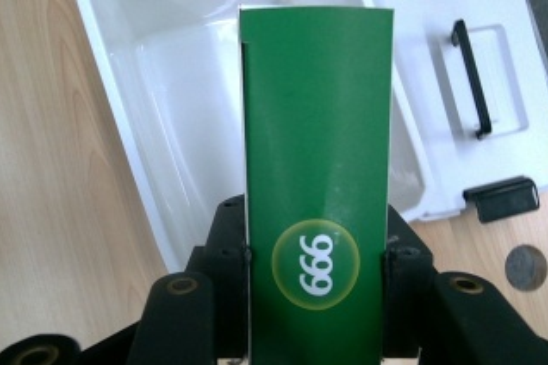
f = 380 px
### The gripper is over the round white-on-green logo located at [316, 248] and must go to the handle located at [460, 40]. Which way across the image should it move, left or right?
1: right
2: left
1

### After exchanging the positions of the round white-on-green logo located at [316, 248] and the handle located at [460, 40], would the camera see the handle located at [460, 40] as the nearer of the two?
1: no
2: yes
2

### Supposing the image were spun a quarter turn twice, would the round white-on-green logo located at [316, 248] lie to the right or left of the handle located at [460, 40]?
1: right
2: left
1

